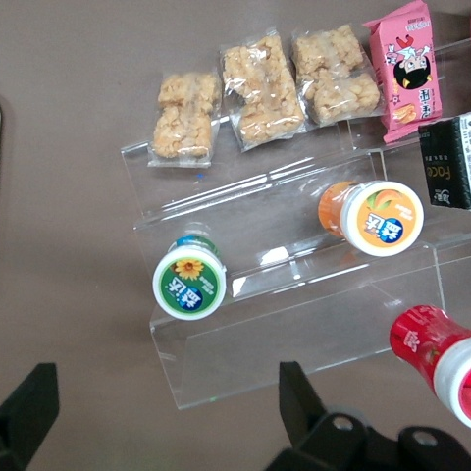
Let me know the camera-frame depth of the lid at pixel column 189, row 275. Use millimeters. Approx. 281 millimeters
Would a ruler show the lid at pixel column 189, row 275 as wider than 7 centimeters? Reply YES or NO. NO
